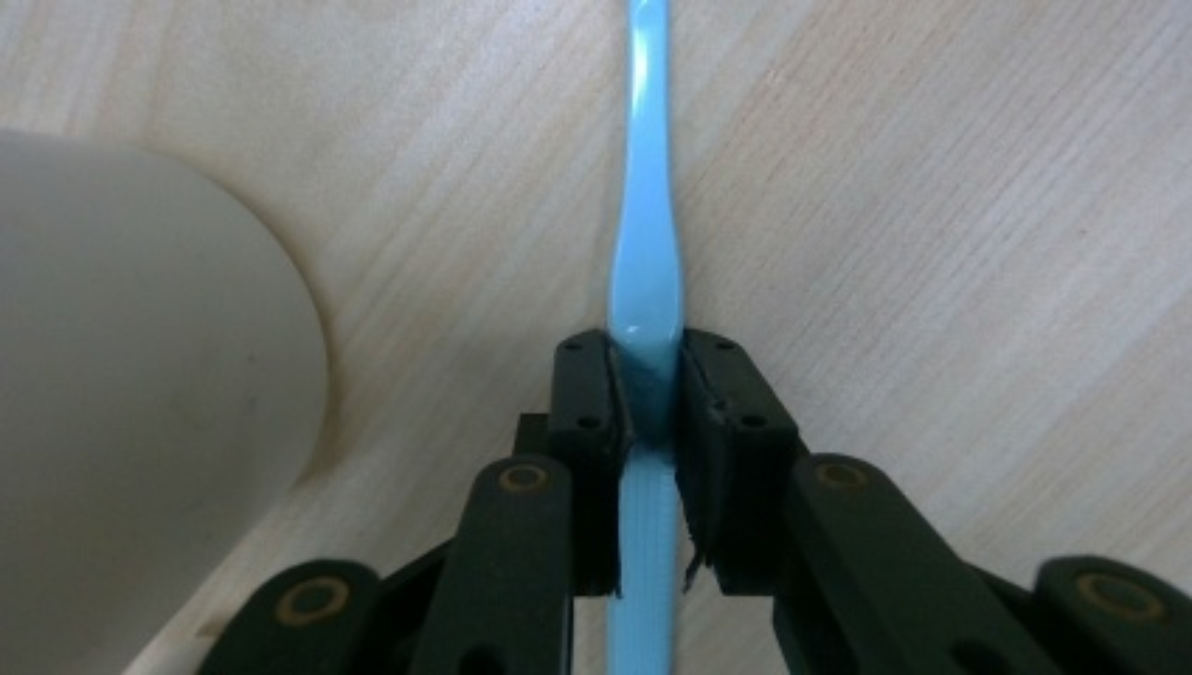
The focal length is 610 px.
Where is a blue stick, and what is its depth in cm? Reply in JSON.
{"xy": [648, 212], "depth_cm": 9.7}
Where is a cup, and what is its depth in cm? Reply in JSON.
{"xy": [127, 392], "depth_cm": 6.0}
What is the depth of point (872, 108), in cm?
9.5
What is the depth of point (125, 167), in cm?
8.1
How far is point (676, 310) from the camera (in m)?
0.089
